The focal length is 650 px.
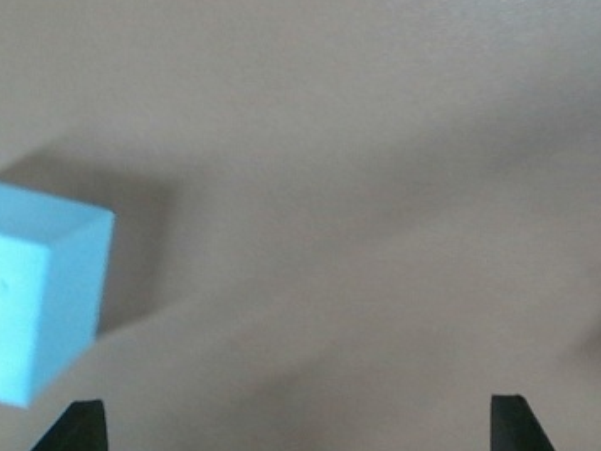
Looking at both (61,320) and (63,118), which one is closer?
(61,320)

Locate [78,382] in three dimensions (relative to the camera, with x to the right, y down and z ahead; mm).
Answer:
(-97, 69, 299)

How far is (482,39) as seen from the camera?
0.817 feet

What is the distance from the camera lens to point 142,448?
11.87 inches

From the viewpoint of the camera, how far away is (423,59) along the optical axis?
0.832 ft

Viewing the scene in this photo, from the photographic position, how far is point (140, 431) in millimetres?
300

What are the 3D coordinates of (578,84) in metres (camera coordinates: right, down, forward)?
(0.111, -0.056, 0.249)

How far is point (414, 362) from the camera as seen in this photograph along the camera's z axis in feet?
0.921

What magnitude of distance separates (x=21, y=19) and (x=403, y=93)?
16.0cm

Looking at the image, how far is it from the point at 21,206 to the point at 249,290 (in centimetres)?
9.7

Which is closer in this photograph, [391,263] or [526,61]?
[526,61]

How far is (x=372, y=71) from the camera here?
25.7 centimetres

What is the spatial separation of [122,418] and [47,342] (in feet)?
0.235

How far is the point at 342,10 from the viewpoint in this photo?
0.253 meters

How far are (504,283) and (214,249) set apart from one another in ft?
0.401

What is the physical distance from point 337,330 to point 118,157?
11.8 centimetres

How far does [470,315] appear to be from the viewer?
27.4 centimetres

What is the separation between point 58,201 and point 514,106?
192 millimetres

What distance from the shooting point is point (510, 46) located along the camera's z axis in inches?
9.78

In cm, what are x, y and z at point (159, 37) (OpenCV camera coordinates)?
(-5.7, -7.7, 26.4)
